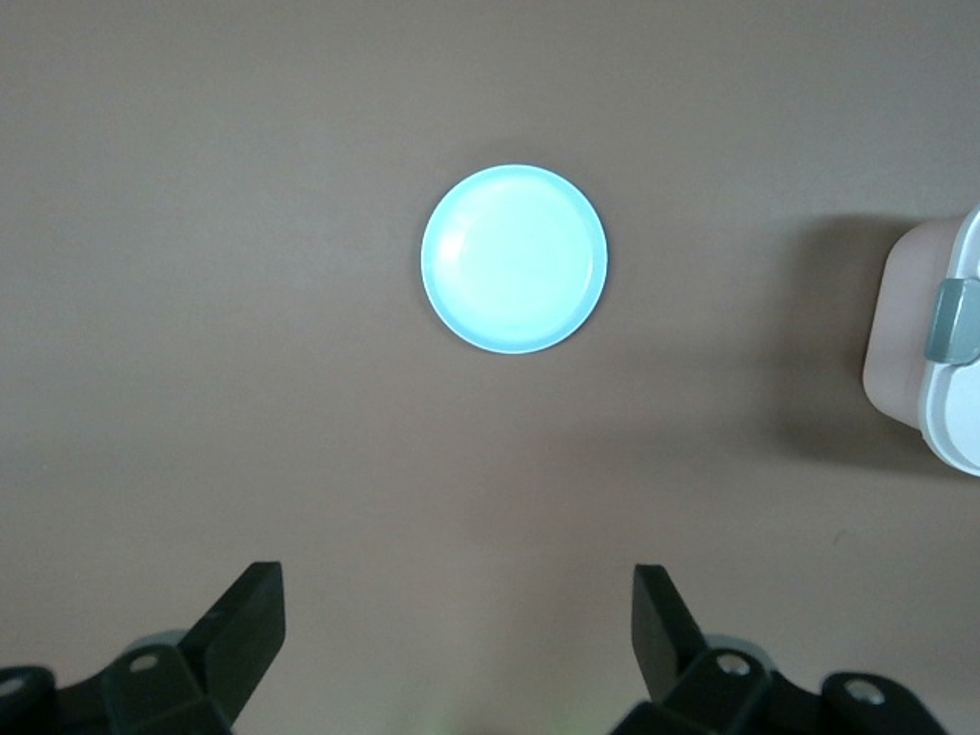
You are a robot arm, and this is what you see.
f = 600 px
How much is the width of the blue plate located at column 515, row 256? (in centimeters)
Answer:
18.5 cm
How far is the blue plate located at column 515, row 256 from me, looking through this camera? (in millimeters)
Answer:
601 mm
